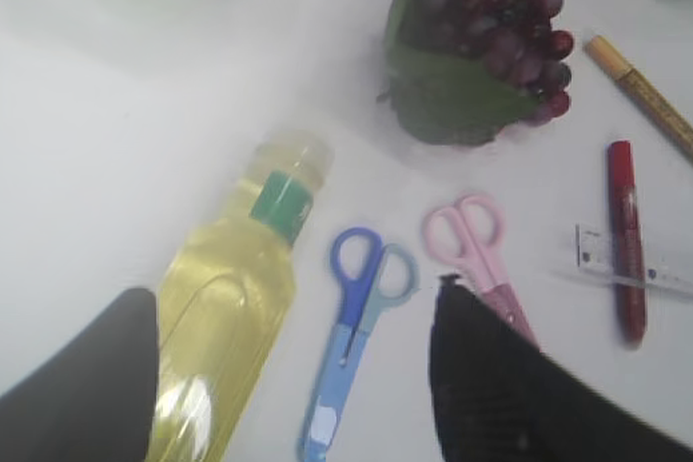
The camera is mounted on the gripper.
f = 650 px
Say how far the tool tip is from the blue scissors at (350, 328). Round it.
Around 9 inches

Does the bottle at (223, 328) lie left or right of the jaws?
Left

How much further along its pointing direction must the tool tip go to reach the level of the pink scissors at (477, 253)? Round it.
Around 9 inches

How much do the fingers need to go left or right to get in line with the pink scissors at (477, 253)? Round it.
Right by 4 inches

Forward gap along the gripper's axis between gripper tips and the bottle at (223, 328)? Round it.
Around 5 inches

